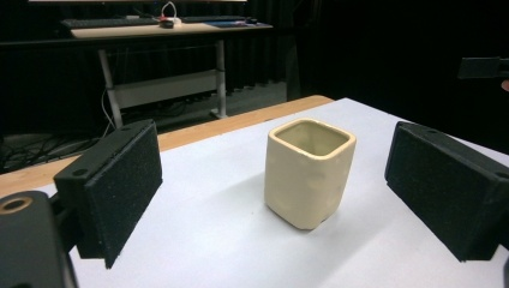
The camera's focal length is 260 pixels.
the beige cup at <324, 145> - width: 10 cm
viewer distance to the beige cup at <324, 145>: 33 cm
